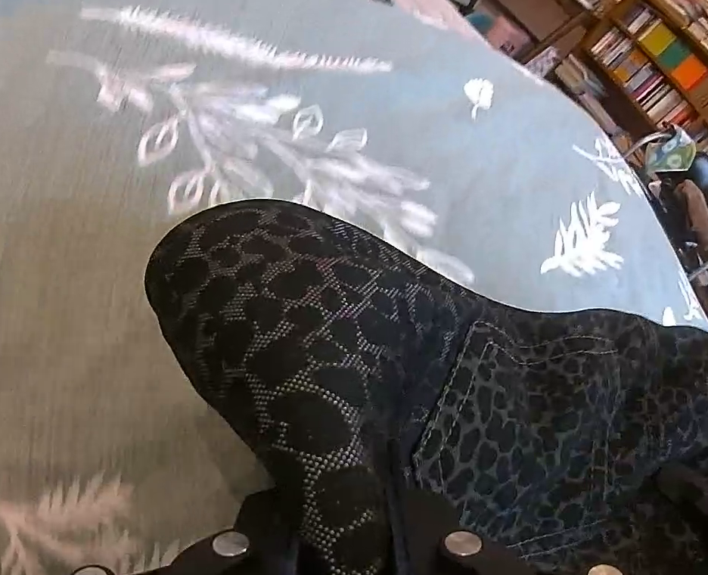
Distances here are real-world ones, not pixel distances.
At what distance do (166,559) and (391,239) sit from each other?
0.246 meters

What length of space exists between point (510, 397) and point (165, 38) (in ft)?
1.198

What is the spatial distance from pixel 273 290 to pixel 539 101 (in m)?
0.672

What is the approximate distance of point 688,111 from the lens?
165.7cm

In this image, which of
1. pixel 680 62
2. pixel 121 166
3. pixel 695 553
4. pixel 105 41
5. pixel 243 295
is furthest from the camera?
pixel 680 62

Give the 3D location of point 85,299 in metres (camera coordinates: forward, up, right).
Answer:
(0.191, -0.003, -0.125)

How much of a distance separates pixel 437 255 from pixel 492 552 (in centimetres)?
27.7

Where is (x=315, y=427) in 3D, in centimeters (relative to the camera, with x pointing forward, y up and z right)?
(10.2, -3.2, -0.9)

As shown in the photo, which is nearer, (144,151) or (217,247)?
(217,247)

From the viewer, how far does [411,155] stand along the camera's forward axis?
400 mm

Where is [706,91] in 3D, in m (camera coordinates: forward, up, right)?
(1.565, 0.972, 1.642)

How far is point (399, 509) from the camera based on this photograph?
89mm

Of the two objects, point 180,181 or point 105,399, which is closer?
point 105,399

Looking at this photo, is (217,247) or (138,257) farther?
(138,257)

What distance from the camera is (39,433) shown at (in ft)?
0.483

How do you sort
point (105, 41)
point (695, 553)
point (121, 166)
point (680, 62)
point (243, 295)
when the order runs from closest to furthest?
1. point (243, 295)
2. point (695, 553)
3. point (121, 166)
4. point (105, 41)
5. point (680, 62)

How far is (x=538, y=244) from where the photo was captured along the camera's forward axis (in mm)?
433

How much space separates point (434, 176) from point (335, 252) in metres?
0.288

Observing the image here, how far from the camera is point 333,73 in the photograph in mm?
407

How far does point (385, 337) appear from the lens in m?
0.129

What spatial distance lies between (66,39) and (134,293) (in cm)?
23.4

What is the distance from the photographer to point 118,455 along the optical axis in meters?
0.160

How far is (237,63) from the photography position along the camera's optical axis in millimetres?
351
